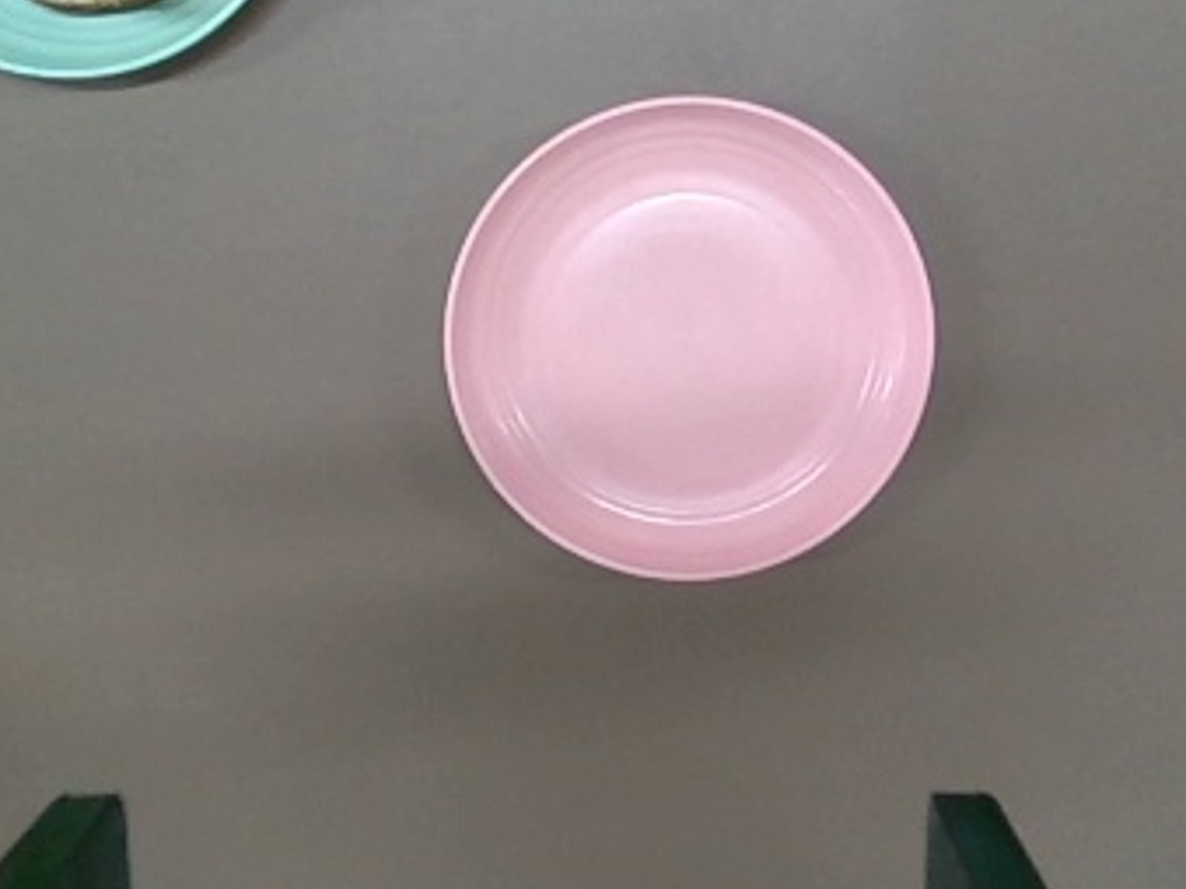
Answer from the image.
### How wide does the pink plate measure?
19.7 cm.

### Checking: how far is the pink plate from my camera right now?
57.1 cm.

